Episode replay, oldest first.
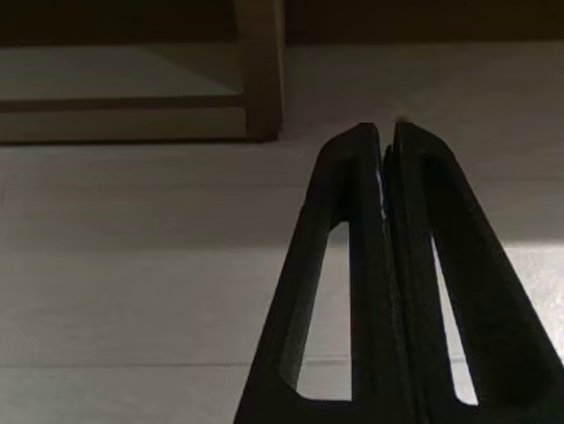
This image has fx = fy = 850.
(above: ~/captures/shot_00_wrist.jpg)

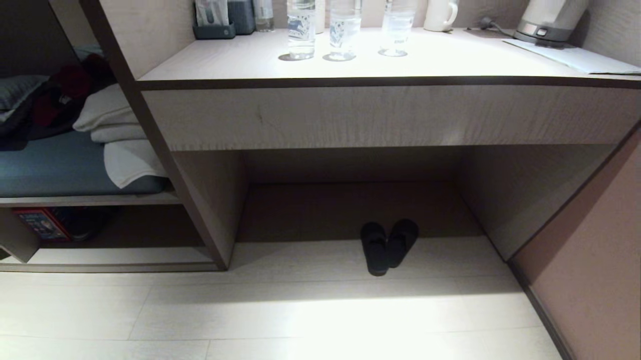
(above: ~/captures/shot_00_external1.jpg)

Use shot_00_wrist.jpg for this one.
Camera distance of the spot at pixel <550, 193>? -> The camera is separated from the spot at pixel <550, 193> by 0.847 m.
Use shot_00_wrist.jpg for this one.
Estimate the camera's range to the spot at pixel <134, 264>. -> Seen from the camera, the spot at pixel <134, 264> lies at a depth of 0.833 m.
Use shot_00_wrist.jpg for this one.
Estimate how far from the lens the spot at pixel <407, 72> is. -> The scene depth at the spot at pixel <407, 72> is 0.941 m.
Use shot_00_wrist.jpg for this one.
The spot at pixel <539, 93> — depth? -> From the lens, the spot at pixel <539, 93> is about 0.915 m away.
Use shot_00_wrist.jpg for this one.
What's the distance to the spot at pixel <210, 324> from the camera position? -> The scene depth at the spot at pixel <210, 324> is 0.795 m.
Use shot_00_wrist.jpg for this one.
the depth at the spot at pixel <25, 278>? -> The camera's distance to the spot at pixel <25, 278> comes out to 0.832 m.
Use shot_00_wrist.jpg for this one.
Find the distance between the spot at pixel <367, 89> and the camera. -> The z-distance from the camera to the spot at pixel <367, 89> is 0.931 m.
